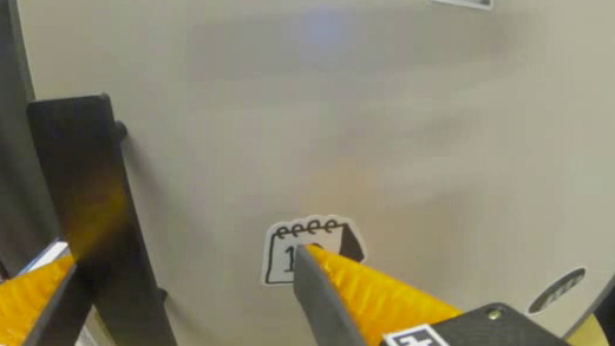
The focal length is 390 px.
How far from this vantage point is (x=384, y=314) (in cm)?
10.9

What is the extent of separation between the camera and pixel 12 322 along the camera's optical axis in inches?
3.10

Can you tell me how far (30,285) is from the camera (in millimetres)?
100

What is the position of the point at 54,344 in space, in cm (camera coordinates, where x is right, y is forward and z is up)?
(-6.7, 8.6, -6.3)

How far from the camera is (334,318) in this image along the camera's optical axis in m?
0.113

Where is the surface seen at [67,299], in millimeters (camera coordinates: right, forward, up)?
(-73, 104, -52)

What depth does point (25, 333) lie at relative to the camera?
7.6 cm

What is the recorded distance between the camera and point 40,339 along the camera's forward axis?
7.8 centimetres

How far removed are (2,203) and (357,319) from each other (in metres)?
0.819

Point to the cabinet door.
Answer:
(329, 67)

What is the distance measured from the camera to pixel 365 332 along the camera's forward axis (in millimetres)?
101

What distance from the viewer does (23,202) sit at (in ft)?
2.099
